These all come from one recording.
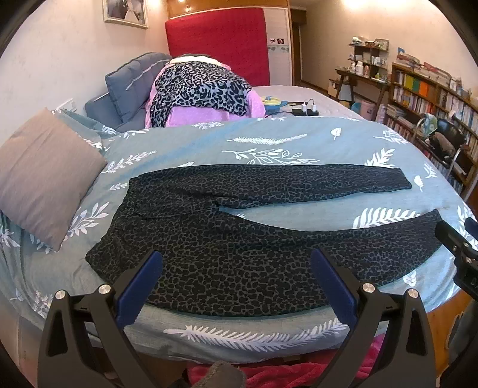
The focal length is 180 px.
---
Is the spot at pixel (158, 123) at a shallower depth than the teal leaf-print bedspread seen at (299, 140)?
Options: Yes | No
No
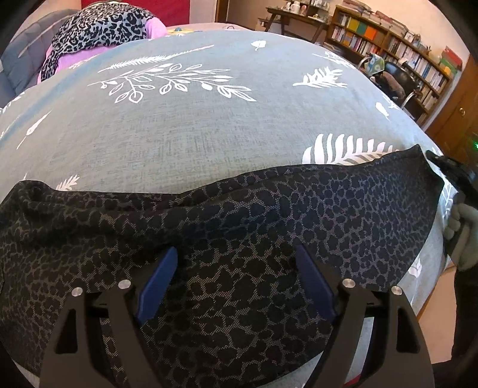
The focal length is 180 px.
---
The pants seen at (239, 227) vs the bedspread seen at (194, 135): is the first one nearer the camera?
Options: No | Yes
Yes
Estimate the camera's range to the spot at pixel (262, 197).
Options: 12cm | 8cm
12cm
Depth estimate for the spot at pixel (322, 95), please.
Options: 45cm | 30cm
30cm
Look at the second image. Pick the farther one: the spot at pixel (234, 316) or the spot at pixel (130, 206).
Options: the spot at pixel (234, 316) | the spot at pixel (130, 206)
the spot at pixel (130, 206)
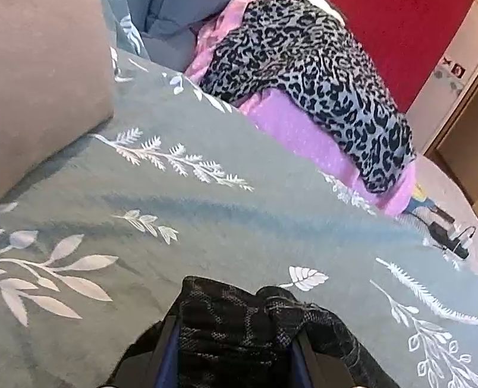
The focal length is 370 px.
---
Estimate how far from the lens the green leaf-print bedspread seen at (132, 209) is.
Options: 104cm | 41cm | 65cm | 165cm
41cm
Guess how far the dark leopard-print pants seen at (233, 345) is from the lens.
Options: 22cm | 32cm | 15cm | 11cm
11cm
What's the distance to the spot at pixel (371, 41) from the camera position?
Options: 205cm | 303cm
303cm
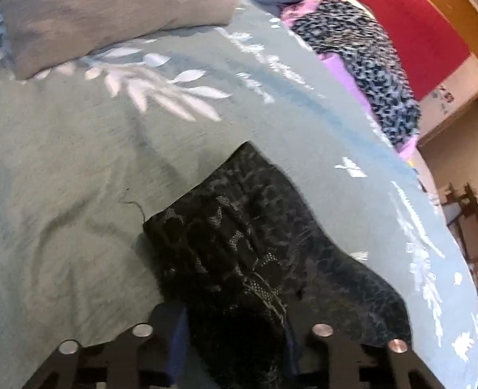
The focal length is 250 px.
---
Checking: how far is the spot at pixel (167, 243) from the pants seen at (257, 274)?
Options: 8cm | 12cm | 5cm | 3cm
5cm
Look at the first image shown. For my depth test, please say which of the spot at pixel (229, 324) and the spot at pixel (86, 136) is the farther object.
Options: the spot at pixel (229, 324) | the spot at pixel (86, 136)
the spot at pixel (86, 136)
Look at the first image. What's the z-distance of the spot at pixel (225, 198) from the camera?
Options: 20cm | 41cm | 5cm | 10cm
41cm
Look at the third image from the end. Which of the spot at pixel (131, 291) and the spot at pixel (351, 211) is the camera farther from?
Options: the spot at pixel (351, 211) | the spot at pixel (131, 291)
the spot at pixel (351, 211)
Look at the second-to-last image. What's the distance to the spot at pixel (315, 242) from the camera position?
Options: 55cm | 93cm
55cm
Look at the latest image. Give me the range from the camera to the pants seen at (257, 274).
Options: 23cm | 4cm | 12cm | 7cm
12cm
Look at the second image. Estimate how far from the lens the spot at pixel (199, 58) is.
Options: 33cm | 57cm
33cm
